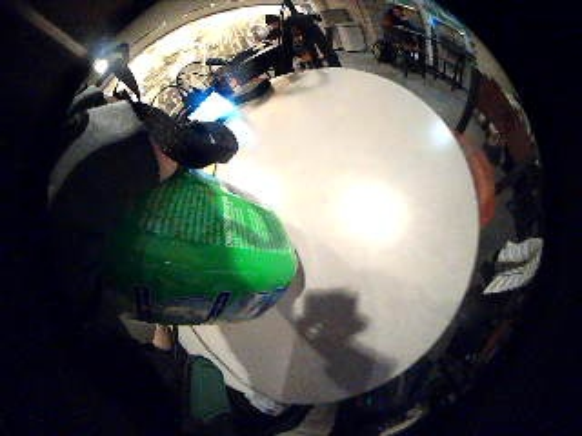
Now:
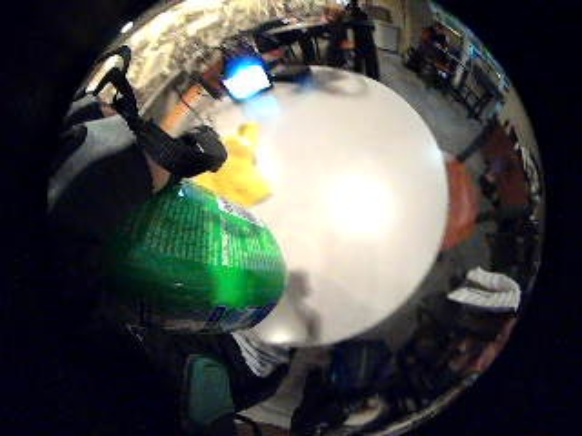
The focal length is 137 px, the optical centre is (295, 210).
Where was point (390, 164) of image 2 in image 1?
[368, 146]
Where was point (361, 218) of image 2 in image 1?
[337, 239]
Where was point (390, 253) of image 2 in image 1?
[398, 286]
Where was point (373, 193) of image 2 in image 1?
[351, 194]
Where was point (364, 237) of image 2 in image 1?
[348, 267]
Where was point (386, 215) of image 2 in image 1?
[380, 223]
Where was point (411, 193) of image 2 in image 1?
[414, 176]
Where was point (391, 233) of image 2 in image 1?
[396, 251]
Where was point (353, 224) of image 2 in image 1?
[327, 250]
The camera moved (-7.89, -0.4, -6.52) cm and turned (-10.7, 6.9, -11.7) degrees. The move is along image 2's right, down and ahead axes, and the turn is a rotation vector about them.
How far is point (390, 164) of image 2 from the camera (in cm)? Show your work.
Same point in image 1: (368, 146)
Lens distortion: too large to triangulate
Depth ≈ 20.0 cm
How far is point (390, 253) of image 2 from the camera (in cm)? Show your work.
Same point in image 1: (398, 286)
Lens distortion: too large to triangulate
Depth ≈ 17.2 cm
